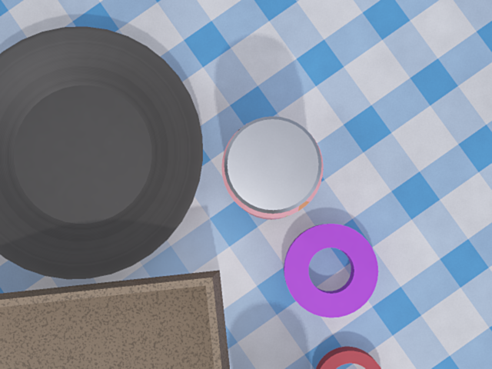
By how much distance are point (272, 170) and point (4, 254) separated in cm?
21.5

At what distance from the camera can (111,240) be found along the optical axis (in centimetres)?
51.3

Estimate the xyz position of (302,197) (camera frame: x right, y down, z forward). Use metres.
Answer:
(0.032, 0.008, 0.411)

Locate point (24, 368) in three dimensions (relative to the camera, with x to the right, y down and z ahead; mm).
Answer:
(-160, 133, 518)

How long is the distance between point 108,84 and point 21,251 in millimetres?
135

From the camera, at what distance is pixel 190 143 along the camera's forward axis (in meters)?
0.509

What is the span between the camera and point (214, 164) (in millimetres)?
526

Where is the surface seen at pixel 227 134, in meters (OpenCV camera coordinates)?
(-0.013, -0.037, 0.527)

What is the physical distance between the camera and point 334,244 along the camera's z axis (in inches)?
19.76

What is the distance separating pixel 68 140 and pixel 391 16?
0.255 meters

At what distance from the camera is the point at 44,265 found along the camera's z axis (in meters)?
0.505

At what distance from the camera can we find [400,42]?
0.528 metres

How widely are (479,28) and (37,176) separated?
343 millimetres

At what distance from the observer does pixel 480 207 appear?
52.0cm

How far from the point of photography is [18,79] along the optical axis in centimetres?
52.0

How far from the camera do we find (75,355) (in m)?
0.518

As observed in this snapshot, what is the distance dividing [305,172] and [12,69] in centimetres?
24.1
